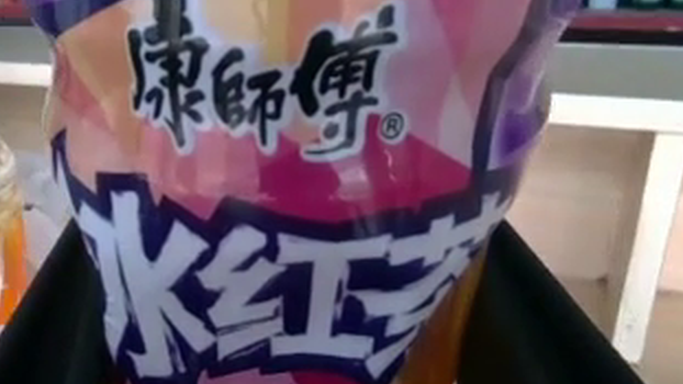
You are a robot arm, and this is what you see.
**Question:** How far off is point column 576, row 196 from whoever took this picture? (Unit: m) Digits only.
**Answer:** 0.559

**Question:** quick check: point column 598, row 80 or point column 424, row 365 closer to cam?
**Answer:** point column 424, row 365

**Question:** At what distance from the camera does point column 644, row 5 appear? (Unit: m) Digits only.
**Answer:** 1.922

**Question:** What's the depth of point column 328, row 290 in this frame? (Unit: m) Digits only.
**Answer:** 0.078

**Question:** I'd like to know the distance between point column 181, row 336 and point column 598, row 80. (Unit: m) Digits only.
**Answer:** 0.455

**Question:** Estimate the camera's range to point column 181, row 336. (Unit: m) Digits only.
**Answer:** 0.080

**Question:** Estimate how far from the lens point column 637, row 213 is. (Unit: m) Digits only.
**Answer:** 0.469

